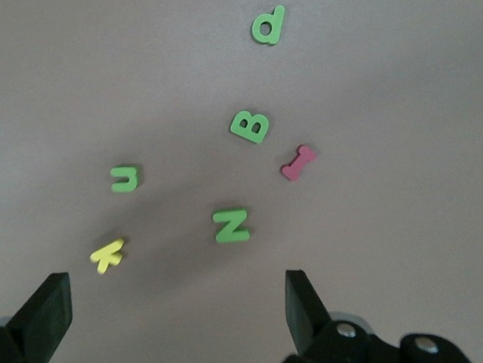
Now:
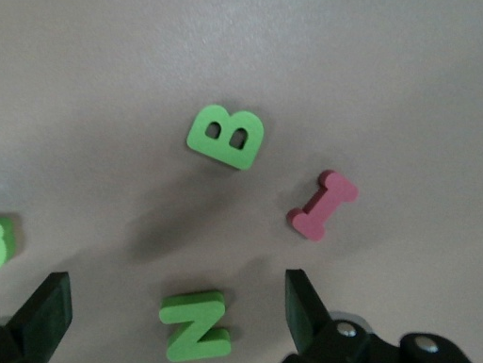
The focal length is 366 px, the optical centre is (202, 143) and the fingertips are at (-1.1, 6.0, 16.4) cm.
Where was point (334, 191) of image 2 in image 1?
[304, 155]
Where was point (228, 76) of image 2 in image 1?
[251, 96]
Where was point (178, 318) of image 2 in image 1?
[222, 219]
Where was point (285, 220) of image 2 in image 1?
[279, 170]
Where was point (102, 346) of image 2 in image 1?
[181, 234]
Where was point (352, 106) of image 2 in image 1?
[315, 112]
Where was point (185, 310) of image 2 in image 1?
[226, 215]
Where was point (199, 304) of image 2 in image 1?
[233, 211]
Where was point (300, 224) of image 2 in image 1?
[286, 172]
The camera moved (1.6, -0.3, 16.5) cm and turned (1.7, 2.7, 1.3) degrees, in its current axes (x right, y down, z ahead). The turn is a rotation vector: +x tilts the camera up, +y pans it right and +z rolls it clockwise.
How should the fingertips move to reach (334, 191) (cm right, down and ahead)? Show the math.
Same point in image 1: (304, 155)
Lens distortion: small
Without the rotation = (304, 155) rotated by (-1.7, -2.7, -1.3) degrees = (286, 164)
Parallax in x = 286 - 334 = -48 px
Pixels from centre = 286 - 202 = 84 px
Depth = (focal length × move right - pixels from centre × move ahead) / parallax = (366 × 1.6 - 84 × 16.5) / (-48) = (585.6 - 1386) / (-48) = -800.4 / (-48) = 16.7 cm
Right of the camera = (x - centre x) × depth / focal length = (334 - 202) × 16.7 / 366 = 6.0 cm
Down from the camera = (y - centre y) × depth / focal length = (191 - 143) × 16.7 / 366 = 2.2 cm
From the fingertips = (right, down, depth) - fingertips = (6.0, 2.2, 16.7) - (-1.1, 6.0, 16.4) = (7.1, -3.8, 0.3) cm
Between the fingers? no
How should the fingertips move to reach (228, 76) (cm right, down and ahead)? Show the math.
Same point in image 1: (251, 96)
Lens distortion: small
Without the rotation = (251, 96) rotated by (-1.7, -2.7, -1.3) degrees = (232, 106)
Parallax in y = 106 - 76 = 30 px
Pixels from centre = 106 - 143 = -37 px
Depth = (focal length × move down - pixels from centre × move ahead) / parallax = (366 × (-0.3) - (-37) × 16.5) / 30 = (-109.8 - (-610.5)) / 30 = 500.7 / 30 = 16.7 cm
Right of the camera = (x - centre x) × depth / focal length = (228 - 202) × 16.7 / 366 = 1.2 cm
Down from the camera = (y - centre y) × depth / focal length = (76 - 143) × 16.7 / 366 = -3.1 cm
From the fingertips = (right, down, depth) - fingertips = (1.2, -3.1, 16.7) - (-1.1, 6.0, 16.4) = (2.3, -9.1, 0.3) cm
Between the fingers? no
